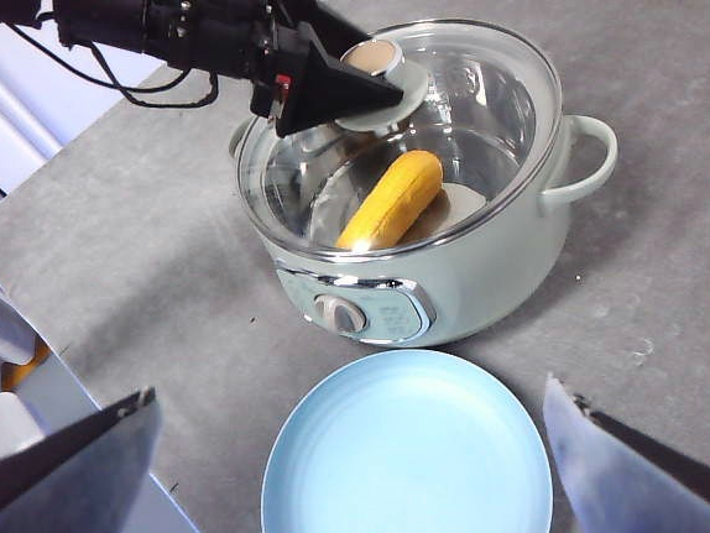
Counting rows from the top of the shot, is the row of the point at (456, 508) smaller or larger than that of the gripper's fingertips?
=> larger
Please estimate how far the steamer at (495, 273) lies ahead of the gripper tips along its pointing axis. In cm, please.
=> roughly 24.1 centimetres
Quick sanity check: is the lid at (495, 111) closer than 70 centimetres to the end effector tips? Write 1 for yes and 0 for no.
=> 1
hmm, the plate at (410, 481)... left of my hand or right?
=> right
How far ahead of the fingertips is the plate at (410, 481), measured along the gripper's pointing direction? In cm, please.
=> roughly 20.4 centimetres
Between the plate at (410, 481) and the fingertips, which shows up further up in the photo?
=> the fingertips
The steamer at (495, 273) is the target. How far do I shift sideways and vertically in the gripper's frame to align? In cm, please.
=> right by 9.4 centimetres, down by 5.1 centimetres
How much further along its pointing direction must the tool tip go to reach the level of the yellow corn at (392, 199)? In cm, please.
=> roughly 32.2 centimetres
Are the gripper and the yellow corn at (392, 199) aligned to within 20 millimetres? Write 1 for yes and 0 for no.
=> 0
